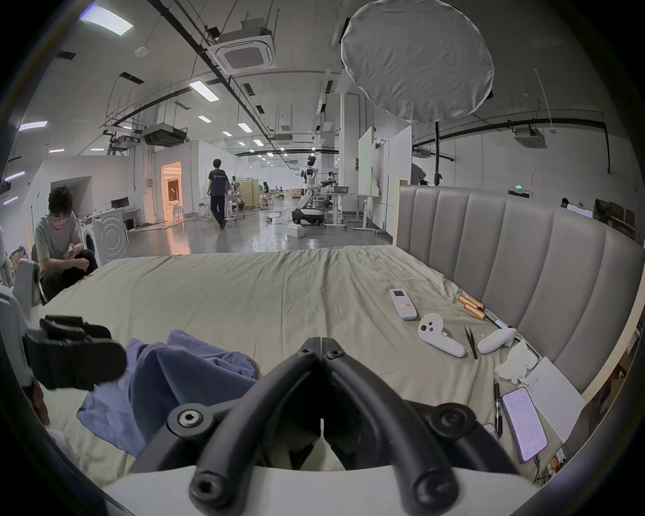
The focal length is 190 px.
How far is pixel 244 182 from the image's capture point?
20.074ft

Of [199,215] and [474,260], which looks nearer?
[474,260]

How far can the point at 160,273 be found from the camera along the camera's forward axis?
2.128 ft

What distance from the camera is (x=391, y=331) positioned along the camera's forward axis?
0.411 metres

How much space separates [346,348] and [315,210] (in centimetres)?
386.9

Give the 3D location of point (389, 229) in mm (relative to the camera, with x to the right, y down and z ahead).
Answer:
(1161, -501, 3168)

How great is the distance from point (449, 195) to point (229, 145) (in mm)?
8113

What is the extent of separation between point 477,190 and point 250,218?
544.5 cm

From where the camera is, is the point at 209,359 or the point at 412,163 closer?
the point at 209,359

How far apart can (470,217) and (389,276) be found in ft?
1.191

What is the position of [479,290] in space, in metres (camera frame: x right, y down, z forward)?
(0.503, 0.103, 0.471)

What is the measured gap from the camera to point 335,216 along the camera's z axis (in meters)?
4.424

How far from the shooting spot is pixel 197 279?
2.068ft

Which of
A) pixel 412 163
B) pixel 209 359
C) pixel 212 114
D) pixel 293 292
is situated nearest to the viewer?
pixel 209 359

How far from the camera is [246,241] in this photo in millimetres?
3105

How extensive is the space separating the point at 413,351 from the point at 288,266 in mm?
570

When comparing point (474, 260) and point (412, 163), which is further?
point (412, 163)

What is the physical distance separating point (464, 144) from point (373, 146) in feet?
19.336

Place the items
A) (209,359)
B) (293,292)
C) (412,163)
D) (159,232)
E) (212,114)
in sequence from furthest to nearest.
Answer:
(212,114) > (159,232) > (412,163) > (293,292) > (209,359)

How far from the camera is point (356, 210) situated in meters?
4.846

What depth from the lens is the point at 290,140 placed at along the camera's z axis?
6.356 m

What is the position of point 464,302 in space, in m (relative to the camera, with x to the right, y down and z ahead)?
(0.444, 0.138, 0.481)

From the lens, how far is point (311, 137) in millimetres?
6400
